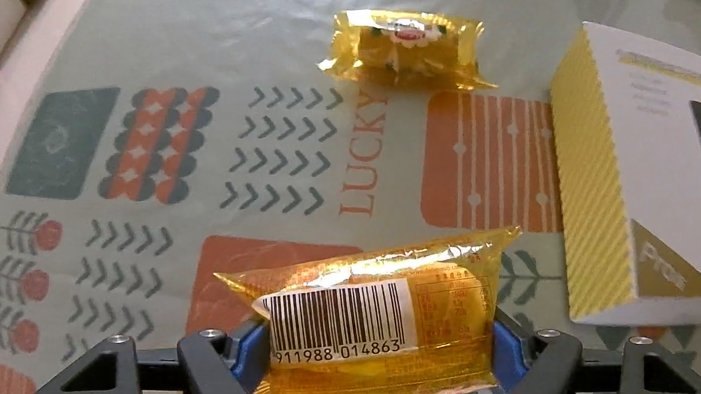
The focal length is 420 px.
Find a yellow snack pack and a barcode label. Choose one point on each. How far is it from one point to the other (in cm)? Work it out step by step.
Yellow snack pack: at (396, 325), depth: about 12.0 cm
Barcode label: at (364, 320), depth: about 11.9 cm
Difference across the image: about 0.9 cm
Depth difference = 12.0 - 11.9 = 0.1 cm
Straight-line distance = sqrt(difference across the image^2 + depth difference^2) = sqrt(0.9^2 + 0.1^2) = 0.9 cm
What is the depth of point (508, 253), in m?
0.251
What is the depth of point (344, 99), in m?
0.288
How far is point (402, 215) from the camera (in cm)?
25.8
